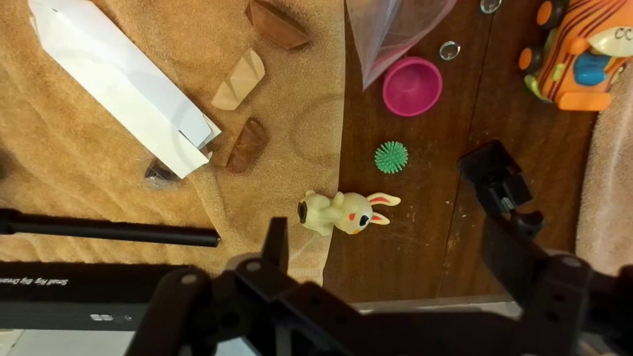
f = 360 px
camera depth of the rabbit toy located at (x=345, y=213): 46 cm
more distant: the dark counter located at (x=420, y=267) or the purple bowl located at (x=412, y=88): The dark counter
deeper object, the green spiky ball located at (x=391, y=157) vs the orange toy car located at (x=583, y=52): The green spiky ball
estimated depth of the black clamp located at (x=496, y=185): 40 cm
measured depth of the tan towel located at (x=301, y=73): 38 cm
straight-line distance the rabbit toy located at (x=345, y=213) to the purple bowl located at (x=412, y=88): 17 cm
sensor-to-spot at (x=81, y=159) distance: 43 cm
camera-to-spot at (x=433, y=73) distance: 36 cm
